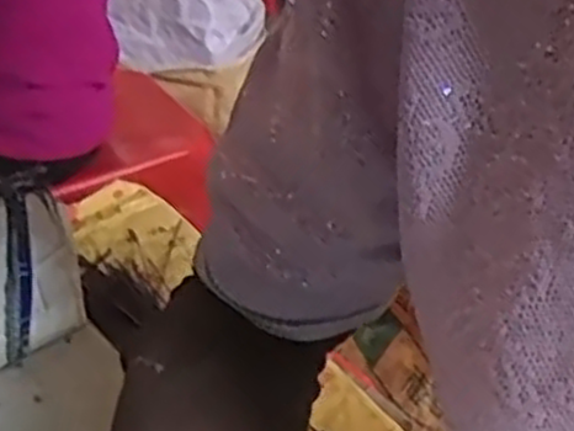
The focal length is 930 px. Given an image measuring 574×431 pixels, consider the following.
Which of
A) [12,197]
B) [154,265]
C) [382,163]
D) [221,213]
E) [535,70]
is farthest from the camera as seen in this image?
[154,265]

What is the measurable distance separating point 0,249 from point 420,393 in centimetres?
52.0

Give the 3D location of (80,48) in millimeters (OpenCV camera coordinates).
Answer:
(-227, -184, 1052)

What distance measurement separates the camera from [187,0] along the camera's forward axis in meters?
1.547

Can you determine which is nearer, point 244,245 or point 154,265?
point 244,245

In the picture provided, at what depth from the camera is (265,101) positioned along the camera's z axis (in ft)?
1.057

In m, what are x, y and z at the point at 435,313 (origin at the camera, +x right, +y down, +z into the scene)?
(0.040, 0.026, 0.247)

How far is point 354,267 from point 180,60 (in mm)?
1312

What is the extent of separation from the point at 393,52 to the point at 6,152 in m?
0.790

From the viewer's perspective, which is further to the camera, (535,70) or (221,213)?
(221,213)

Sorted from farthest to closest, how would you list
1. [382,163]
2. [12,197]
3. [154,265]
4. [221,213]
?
[154,265]
[12,197]
[221,213]
[382,163]

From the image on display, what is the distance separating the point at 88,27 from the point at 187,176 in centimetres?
21.3

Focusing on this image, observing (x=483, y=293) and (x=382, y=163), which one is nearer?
(x=483, y=293)

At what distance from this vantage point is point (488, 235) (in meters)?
0.229

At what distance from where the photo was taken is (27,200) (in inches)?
17.27

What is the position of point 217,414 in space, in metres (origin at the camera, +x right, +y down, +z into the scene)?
(-0.024, 0.069, 0.320)

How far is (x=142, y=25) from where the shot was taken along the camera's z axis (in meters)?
1.522

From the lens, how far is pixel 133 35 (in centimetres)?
151.7

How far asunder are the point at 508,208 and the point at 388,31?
6.5 cm

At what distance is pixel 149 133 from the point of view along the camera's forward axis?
1.422m

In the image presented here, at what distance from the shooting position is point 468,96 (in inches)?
9.08

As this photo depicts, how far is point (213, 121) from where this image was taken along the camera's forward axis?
5.128 ft
